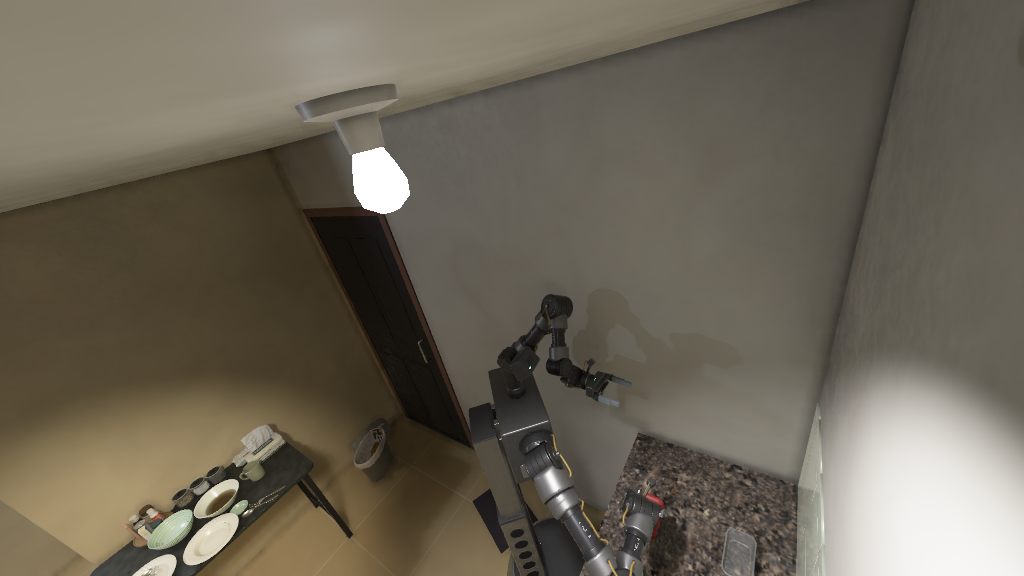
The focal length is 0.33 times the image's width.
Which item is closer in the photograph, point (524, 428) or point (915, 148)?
point (915, 148)

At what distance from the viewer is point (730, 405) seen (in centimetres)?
142.3

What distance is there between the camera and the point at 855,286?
908mm

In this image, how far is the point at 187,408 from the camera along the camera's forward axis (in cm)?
221.9

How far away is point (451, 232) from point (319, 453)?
7.601 feet

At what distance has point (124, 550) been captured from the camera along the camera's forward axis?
6.611 ft

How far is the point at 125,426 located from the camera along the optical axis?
200.8 cm

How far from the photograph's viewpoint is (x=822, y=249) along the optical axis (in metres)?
1.00

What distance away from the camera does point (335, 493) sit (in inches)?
115.37

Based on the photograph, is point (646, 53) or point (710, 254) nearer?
point (646, 53)

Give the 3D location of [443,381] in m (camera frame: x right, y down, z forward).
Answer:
(-0.506, 0.691, 2.692)

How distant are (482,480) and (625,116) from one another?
8.617ft

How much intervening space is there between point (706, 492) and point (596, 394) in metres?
0.66

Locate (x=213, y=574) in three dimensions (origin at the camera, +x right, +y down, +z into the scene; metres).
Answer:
(-1.985, 1.906, 2.422)

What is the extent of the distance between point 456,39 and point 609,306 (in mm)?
1377

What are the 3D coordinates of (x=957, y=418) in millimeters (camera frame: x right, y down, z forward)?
(455, 133, 372)

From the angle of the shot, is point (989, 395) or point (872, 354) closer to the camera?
point (989, 395)

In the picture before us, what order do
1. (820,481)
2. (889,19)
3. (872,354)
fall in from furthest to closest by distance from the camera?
(820,481)
(889,19)
(872,354)

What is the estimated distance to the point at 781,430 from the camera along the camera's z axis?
135.4cm

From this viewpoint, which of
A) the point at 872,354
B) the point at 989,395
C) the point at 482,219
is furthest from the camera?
the point at 482,219

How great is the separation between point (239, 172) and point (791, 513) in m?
3.31

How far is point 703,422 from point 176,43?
5.945ft

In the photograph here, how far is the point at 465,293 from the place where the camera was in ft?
6.59
